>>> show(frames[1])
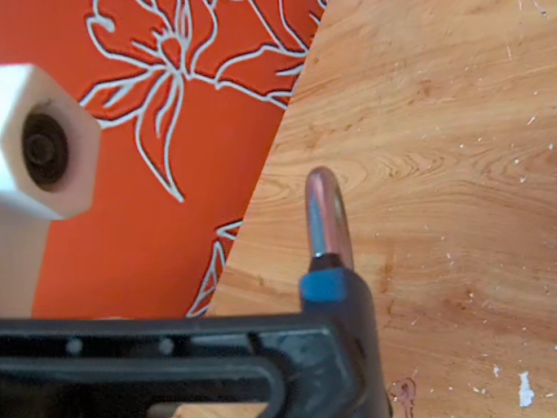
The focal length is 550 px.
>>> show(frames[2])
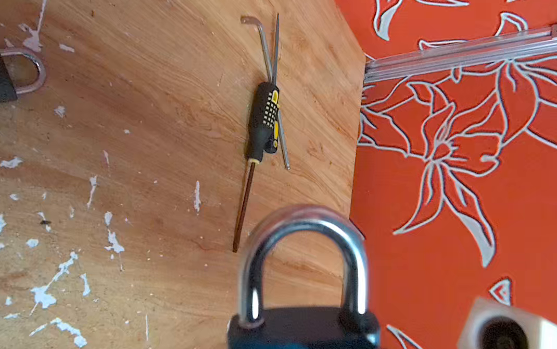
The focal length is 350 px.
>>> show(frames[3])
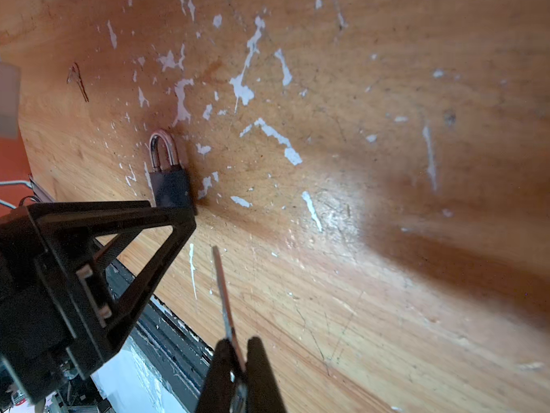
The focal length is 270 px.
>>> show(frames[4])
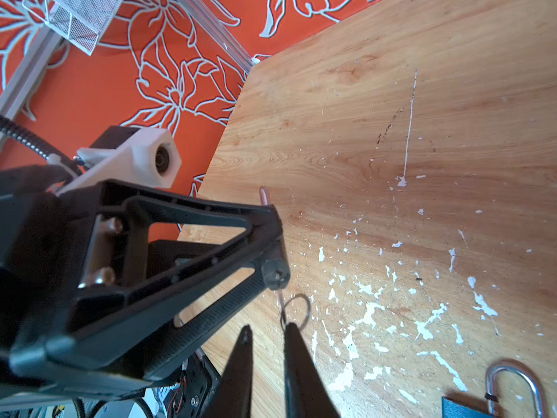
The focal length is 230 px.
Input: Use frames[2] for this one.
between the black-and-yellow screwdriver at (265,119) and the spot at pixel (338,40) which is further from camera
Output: spot at pixel (338,40)
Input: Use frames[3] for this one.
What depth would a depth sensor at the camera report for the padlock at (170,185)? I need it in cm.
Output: 18.4
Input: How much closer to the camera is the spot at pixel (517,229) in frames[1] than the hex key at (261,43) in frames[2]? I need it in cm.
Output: 9.2
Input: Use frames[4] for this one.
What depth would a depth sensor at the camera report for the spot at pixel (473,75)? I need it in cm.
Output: 29.4
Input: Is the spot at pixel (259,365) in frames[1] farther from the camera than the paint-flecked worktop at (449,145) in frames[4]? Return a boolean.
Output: False
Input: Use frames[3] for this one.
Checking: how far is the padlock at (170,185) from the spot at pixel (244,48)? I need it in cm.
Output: 9.9
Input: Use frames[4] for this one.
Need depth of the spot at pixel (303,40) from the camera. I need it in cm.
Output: 63.9
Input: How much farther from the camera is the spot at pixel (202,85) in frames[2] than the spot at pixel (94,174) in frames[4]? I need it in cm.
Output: 24.4
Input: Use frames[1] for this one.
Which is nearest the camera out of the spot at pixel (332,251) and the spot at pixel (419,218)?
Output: spot at pixel (332,251)
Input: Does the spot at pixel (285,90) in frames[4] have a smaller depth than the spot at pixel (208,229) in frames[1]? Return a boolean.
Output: True
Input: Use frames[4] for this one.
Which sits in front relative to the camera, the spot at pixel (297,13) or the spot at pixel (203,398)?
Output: spot at pixel (203,398)
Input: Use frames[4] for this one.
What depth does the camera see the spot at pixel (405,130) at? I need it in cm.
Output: 32.8
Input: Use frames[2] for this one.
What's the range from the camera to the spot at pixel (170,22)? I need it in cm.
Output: 33.6
